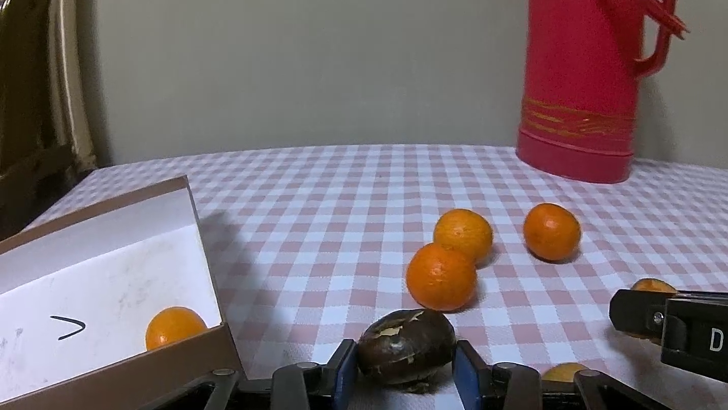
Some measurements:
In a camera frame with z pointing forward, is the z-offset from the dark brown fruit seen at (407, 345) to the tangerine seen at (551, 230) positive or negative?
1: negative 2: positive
2
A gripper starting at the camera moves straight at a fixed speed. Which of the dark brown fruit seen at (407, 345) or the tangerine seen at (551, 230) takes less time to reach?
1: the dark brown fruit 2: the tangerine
1
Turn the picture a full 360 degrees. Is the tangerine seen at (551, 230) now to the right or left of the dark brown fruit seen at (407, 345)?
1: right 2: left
1
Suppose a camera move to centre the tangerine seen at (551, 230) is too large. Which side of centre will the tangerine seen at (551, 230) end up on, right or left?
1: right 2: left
2
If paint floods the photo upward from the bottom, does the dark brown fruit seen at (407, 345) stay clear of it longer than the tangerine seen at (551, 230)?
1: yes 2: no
2
